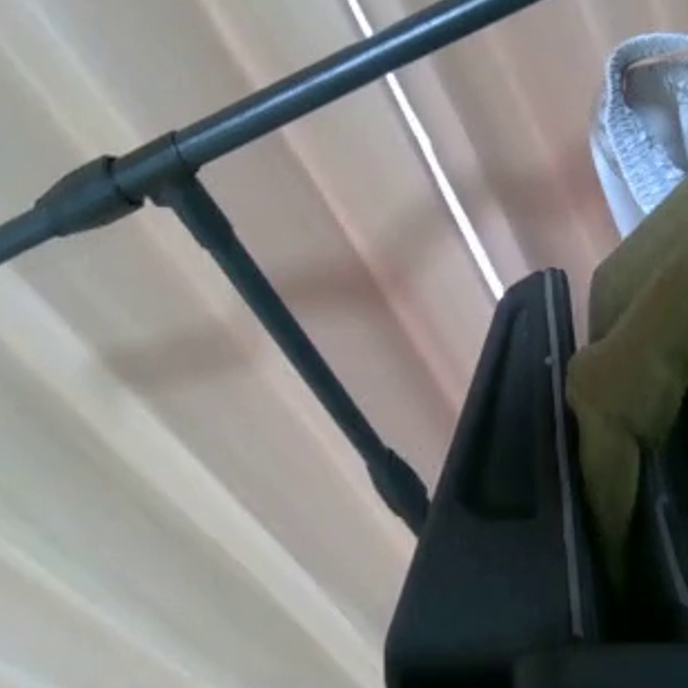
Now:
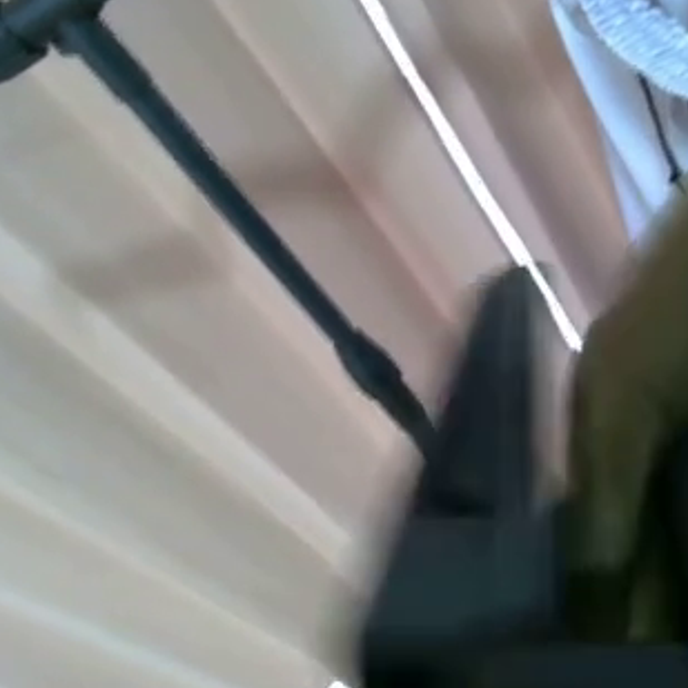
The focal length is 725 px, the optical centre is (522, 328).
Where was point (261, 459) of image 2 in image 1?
[268, 538]
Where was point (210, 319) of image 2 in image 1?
[237, 407]
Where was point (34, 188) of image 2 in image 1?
[89, 281]
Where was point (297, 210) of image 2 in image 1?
[330, 316]
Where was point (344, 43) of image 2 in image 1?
[392, 170]
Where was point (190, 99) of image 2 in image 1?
[244, 210]
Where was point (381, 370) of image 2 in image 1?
[408, 483]
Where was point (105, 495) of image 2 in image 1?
[113, 565]
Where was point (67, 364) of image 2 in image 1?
[95, 440]
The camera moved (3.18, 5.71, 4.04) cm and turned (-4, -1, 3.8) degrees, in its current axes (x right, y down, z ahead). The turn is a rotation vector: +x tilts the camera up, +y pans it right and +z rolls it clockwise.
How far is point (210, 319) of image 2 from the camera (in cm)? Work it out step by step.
Same point in image 1: (237, 407)
Lens distortion: small
Without the rotation = (237, 407) rotated by (4, 1, -3.8) degrees = (257, 374)
Shift in y = 374 - 319 = 55 px
Pixels from centre = 374 - 328 = 46 px
Depth = (focal length * move down - pixels from centre * move ahead) / shift = (725 * 5.71 - 46 * 4.04) / 55 = (4139.75 - 185.84) / 55 = 3953.91 / 55 = 71.9 cm
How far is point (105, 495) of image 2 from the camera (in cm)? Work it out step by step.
Same point in image 1: (113, 565)
Lens distortion: small
Without the rotation = (113, 565) rotated by (4, 1, -3.8) degrees = (152, 533)
Shift in x = 152 - 105 = 47 px
Pixels from centre = 152 - 522 = -370 px
Depth = (focal length * move right - pixels from centre * move ahead) / shift = (725 * 3.18 - (-370) * 4.04) / 47 = (2305.5 - (-1494.8)) / 47 = 3800.3 / 47 = 80.9 cm
